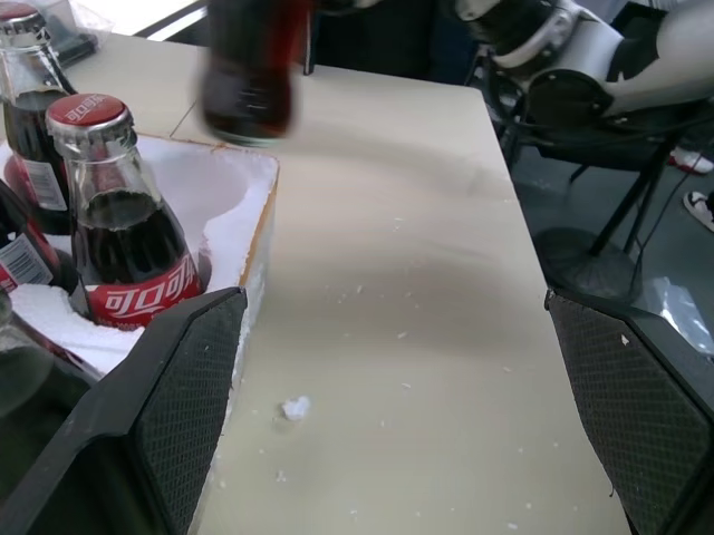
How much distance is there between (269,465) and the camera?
0.250 m

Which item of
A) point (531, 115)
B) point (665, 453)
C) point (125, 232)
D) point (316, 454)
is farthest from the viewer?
point (531, 115)

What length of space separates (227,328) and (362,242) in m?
0.313

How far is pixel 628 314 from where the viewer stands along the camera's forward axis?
0.076m

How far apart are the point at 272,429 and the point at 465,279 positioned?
0.208 m

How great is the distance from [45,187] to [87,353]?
0.126 m

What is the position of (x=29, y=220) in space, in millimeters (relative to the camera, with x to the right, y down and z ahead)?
(-156, -24, 208)

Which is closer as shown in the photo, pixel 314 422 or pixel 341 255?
pixel 314 422

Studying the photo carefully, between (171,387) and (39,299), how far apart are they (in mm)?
176

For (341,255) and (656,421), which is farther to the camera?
(341,255)

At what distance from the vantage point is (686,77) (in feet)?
0.945

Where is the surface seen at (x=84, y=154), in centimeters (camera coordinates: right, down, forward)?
(-9.9, -4.2, 15.9)

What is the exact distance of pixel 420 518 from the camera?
242mm

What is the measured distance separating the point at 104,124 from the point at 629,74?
13.03 inches

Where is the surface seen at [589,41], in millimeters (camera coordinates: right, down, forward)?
(164, -161, 307)

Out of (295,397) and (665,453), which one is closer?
(665,453)

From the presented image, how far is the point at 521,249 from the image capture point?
428mm

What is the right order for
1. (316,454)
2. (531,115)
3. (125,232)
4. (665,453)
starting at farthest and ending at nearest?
(531,115)
(316,454)
(125,232)
(665,453)

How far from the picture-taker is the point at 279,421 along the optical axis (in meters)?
0.269

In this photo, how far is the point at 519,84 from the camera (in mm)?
330

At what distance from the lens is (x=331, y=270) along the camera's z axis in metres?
0.367

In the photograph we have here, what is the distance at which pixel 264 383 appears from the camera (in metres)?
0.286
